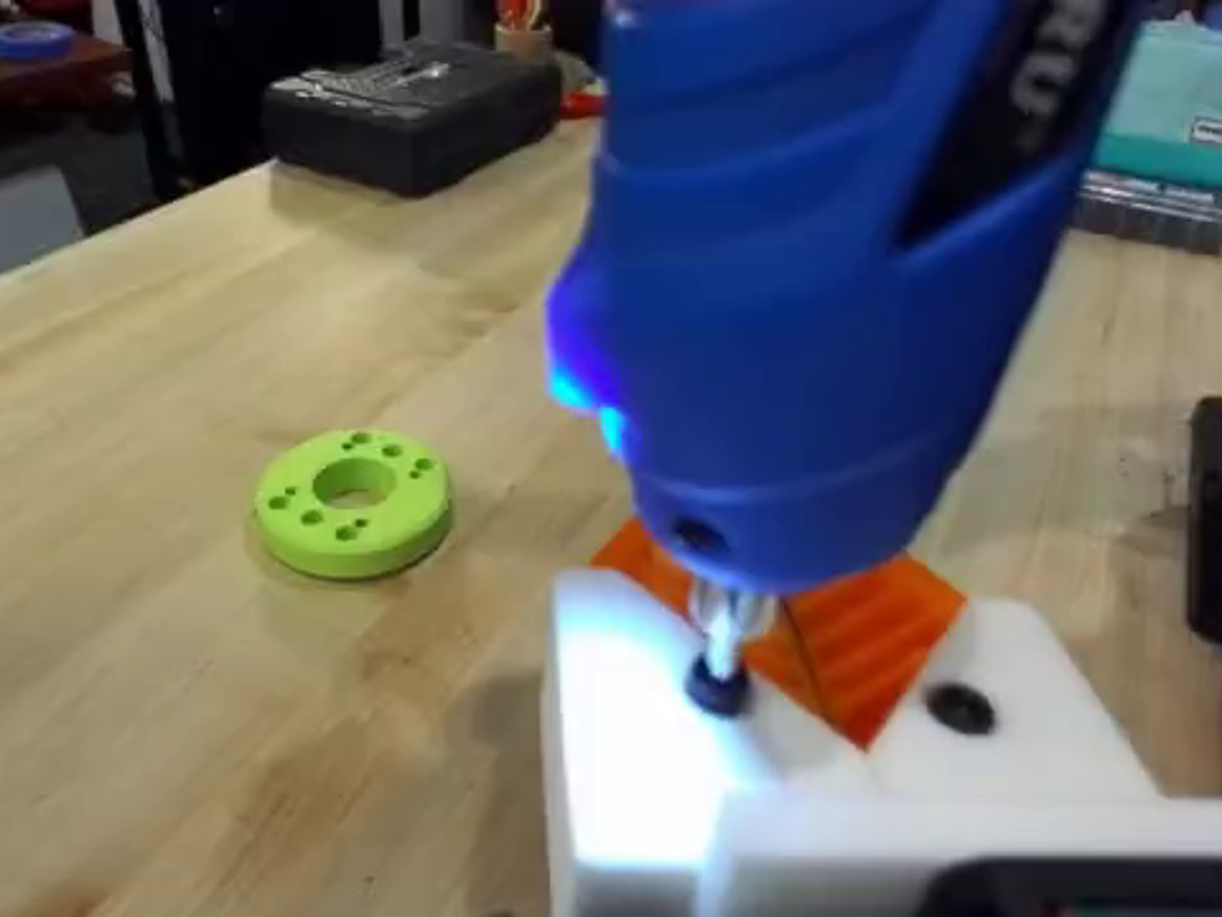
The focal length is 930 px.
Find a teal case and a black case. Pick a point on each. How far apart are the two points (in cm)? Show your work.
Teal case: pixel (1207, 128), depth: about 67.1 cm
Black case: pixel (398, 126), depth: about 70.8 cm
Difference across the image: about 59.1 cm
Depth difference = 70.8 - 67.1 = 3.7 cm
Total distance = sqrt(difference across the image^2 + depth difference^2) = sqrt(59.1^2 + 3.7^2) = 59.2 cm
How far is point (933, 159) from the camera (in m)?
0.094
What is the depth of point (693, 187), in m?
0.100
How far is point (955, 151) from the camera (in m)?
0.094
